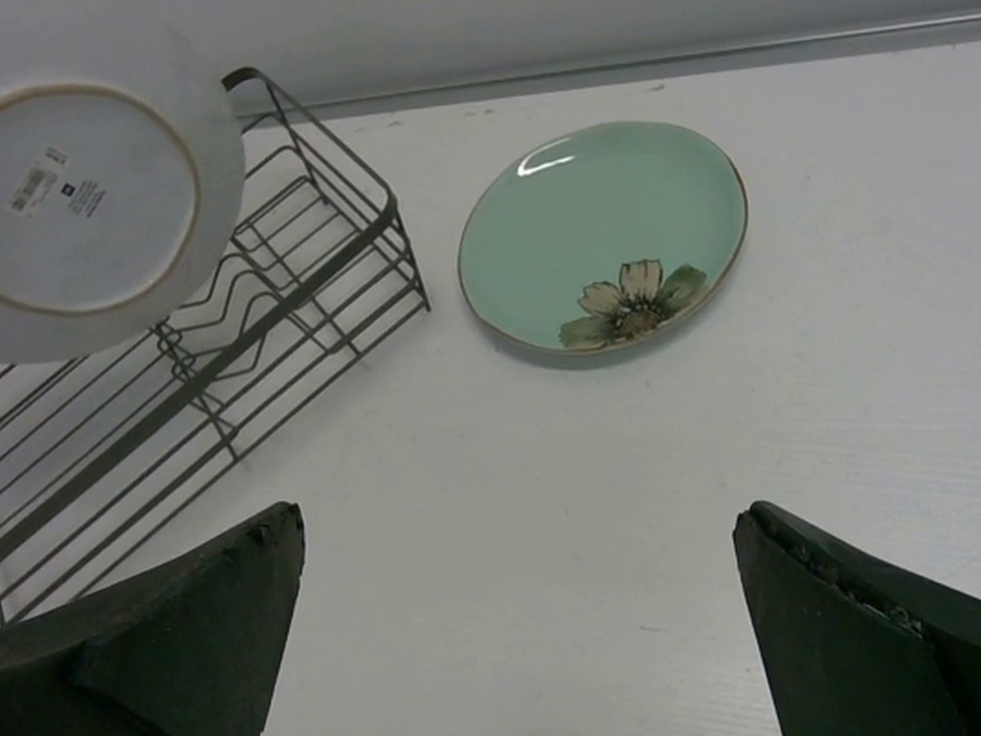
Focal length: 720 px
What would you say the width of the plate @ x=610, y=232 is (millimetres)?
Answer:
197
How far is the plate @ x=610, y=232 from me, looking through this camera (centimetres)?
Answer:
49.1
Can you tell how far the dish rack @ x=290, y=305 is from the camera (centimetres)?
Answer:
43.0
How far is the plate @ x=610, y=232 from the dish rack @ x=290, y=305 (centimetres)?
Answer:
21.7
